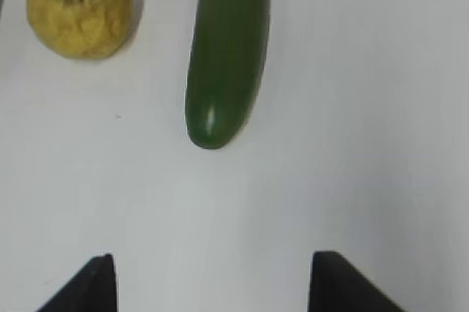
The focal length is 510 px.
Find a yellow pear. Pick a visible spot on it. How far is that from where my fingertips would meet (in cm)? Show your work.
Where the fingertips would meet: at (210, 288), depth ~ 12.1 cm
Yellow pear: at (79, 4), depth ~ 33.8 cm
Forward = object depth - fingertip depth = 33.8 - 12.1 = 21.7 cm
Right of the fingertips ~ -8.8 cm
Down from the fingertips ~ -14.0 cm
Total distance = sqrt(forward**2 + right**2 + down**2) = sqrt(21.7**2 + (-8.8)**2 + (-14.0)**2) = 27.3 cm
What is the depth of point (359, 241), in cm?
32.6
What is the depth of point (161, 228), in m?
0.35
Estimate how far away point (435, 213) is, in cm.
32.4
